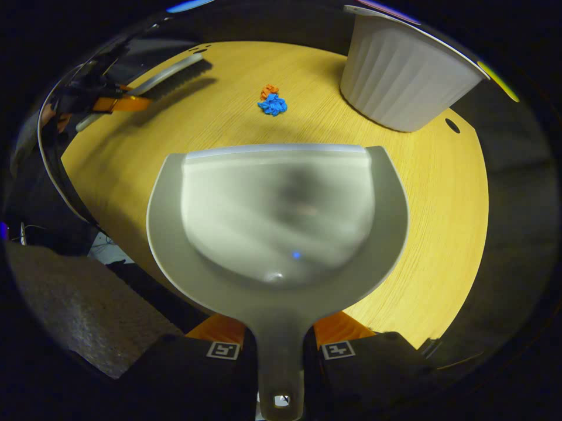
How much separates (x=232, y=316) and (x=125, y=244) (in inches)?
9.48

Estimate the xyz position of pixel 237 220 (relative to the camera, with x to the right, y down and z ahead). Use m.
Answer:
(-0.038, 0.010, 0.163)

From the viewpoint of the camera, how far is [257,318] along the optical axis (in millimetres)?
99

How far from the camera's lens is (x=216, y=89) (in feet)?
0.937

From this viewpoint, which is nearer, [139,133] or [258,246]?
[258,246]

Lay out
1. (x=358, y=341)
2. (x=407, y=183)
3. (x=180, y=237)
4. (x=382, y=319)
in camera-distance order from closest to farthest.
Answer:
(x=358, y=341) < (x=180, y=237) < (x=382, y=319) < (x=407, y=183)

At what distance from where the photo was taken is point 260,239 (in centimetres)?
15.9

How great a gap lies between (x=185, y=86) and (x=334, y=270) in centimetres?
48.4

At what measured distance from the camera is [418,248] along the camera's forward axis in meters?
0.207

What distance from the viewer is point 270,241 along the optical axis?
0.158 m

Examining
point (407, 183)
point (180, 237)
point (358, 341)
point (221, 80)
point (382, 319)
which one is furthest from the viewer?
point (221, 80)

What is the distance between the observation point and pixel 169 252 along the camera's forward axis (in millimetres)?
124

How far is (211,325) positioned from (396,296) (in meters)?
0.229

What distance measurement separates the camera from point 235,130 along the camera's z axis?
0.256 metres

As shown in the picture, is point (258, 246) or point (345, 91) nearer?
point (258, 246)

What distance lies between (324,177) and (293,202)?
0.039 m

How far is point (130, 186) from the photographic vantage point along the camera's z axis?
0.233m

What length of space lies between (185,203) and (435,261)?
342mm

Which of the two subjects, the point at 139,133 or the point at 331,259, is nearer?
the point at 331,259

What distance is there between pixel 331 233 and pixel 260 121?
0.721 feet

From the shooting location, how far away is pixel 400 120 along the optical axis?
8.75 inches

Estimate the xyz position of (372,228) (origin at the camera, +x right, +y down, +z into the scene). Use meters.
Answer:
(0.079, 0.018, 0.149)

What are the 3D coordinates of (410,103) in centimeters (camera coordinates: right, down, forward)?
(18.4, -17.5, 17.4)
